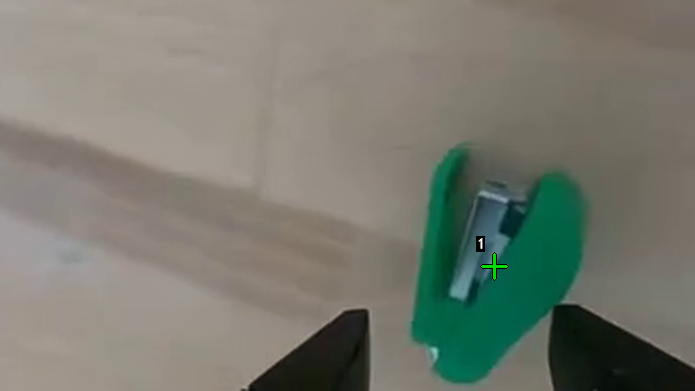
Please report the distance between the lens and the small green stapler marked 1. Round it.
11 cm.

